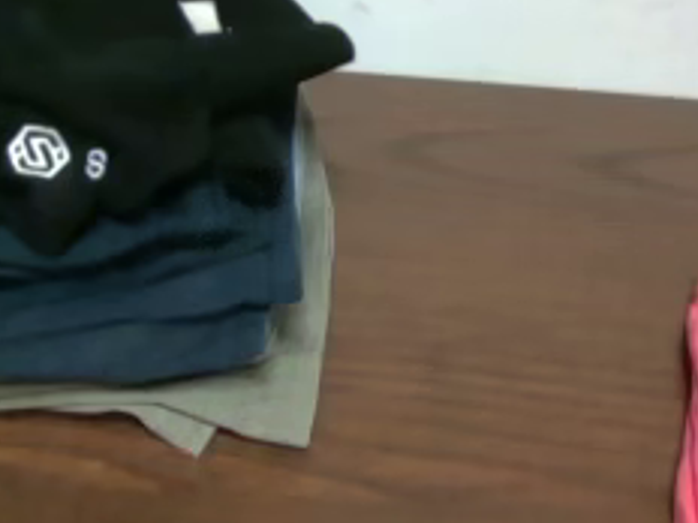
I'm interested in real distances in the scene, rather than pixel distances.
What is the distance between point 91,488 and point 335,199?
0.207 metres

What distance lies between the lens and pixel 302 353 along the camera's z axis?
1.226 ft

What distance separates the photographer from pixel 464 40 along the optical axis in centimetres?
60.0

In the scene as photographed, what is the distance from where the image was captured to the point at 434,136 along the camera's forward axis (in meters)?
0.548

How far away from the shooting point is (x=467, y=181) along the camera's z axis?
50.8 cm

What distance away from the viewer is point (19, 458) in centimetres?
32.9

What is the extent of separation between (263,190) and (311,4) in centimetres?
26.2

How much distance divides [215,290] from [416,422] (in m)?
0.087

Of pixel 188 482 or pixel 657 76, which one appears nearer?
pixel 188 482

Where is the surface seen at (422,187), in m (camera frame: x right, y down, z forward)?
(0.038, -0.038, 0.498)

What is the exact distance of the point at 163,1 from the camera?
0.378m

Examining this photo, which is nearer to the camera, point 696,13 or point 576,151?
point 576,151

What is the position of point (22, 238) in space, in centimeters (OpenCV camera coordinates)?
(-10.6, -0.8, 32.4)

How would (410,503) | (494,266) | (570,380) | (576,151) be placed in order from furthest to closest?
(576,151)
(494,266)
(570,380)
(410,503)

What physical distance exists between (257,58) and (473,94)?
257 mm

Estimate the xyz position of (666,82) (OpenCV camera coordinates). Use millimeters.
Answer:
(204, -115, 616)

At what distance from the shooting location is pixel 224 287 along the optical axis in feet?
1.115

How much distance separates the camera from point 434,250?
1.479 ft

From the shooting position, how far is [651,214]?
0.492m

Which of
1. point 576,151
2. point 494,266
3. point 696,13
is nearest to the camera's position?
point 494,266

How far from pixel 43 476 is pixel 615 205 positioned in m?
0.310

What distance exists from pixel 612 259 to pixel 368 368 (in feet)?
0.472

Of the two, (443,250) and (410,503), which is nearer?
(410,503)
